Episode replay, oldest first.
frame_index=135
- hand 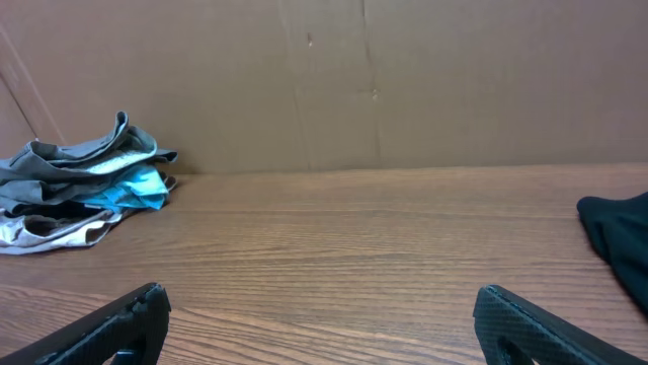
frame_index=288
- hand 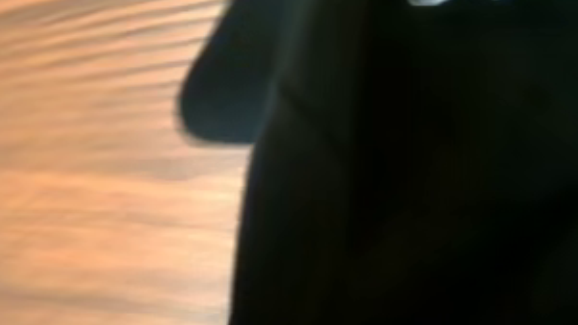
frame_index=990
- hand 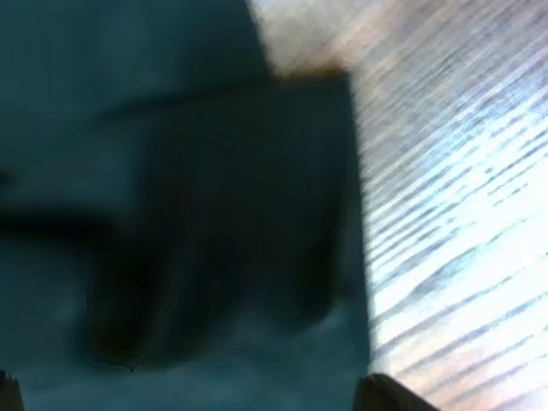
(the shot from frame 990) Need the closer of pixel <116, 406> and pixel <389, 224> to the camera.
pixel <389, 224>
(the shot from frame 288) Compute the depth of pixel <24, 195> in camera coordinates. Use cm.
34.9 cm
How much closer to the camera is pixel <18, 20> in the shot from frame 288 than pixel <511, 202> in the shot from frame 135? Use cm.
14.3 cm
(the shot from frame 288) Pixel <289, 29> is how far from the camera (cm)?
29.7 cm
